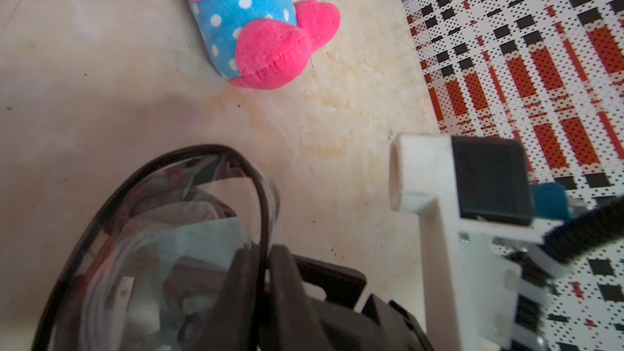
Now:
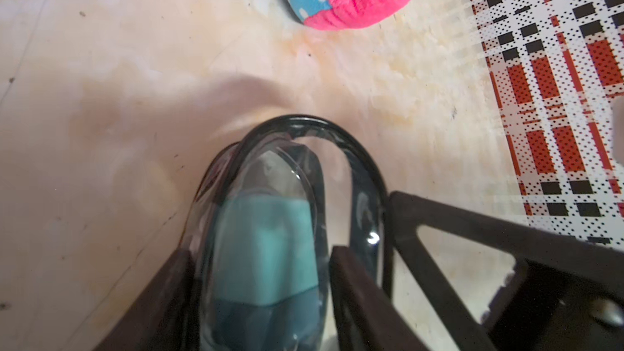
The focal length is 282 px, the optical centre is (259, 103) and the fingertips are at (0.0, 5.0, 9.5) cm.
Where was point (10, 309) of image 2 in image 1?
out of view
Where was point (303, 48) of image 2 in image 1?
[232, 100]
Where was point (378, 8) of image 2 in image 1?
[276, 78]
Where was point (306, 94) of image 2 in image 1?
[235, 143]
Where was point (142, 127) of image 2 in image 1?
[68, 202]
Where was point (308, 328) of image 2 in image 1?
out of view
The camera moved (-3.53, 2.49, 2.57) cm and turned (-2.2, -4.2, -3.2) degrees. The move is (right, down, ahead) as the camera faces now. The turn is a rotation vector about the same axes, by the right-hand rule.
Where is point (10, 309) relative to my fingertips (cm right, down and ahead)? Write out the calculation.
Match in image 1: out of view, so can't triangulate
Depth ≈ 8.4 cm
Right of the camera ≈ -7.4 cm
Down from the camera ≈ 5.7 cm
From the fingertips = (right, down, depth) - fingertips = (-7.4, 5.7, 8.4) - (0.0, 5.0, 9.5) = (-7.4, 0.7, -1.1) cm
Would closing now pinch that exact spot? no
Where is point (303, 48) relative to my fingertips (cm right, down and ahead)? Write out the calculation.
Match in image 1: (232, 100)
Lens distortion: small
With the camera's turn undone = (232, 100) rotated by (2.2, 4.2, 3.2) degrees = (253, 88)
Parallax in x = 253 - 303 = -50 px
Pixels from centre = 253 - 259 = -6 px
Depth = (focal length × move right - pixels from centre × move ahead) / parallax = (282 × (-3.53) - (-6) × 2.57) / (-50) = (-995.46 - (-15.42)) / (-50) = -980.04 / (-50) = 19.6 cm
Right of the camera ≈ 3.0 cm
Down from the camera ≈ -3.6 cm
From the fingertips = (right, down, depth) - fingertips = (3.0, -3.6, 19.6) - (0.0, 5.0, 9.5) = (3.0, -8.6, 10.1) cm
Would closing now pinch that exact spot? no
